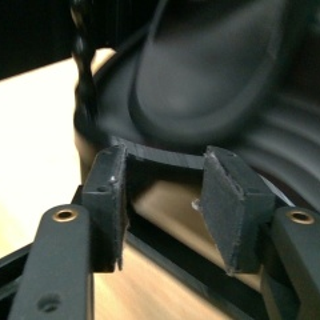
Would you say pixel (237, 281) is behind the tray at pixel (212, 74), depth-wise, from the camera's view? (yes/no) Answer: Yes
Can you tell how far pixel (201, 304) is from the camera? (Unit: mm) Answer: It's 215 millimetres away.
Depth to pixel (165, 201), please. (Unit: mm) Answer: It's roughly 290 millimetres from the lens.
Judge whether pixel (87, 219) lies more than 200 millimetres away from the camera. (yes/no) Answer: No
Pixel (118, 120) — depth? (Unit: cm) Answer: Roughly 19.6 centimetres from the viewpoint.
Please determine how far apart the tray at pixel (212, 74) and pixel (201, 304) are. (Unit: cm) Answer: Roughly 16.3 centimetres in a straight line.
